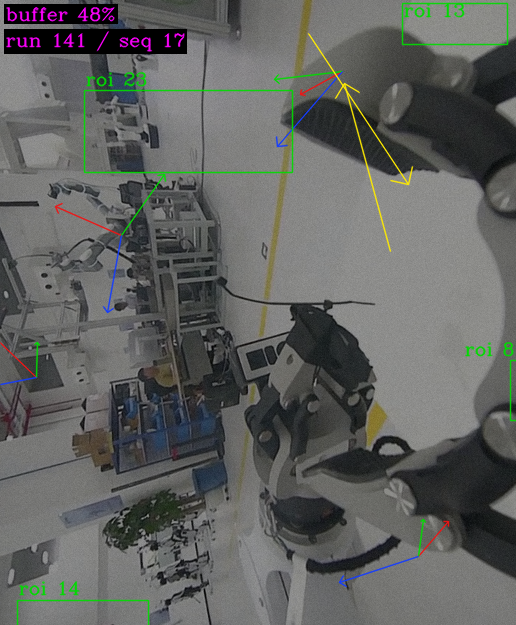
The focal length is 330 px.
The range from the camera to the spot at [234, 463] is 15 ft.
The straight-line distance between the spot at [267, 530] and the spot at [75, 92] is 25 ft.
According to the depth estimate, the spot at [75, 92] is 20 ft from the camera.
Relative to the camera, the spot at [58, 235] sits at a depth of 20 ft.
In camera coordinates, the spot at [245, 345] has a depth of 1 ft.
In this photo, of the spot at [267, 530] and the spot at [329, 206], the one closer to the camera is the spot at [267, 530].
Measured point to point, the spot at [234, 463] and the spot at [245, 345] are 16 ft apart.
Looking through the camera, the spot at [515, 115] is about 1 ft away.
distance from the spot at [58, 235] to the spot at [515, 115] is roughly 23 ft
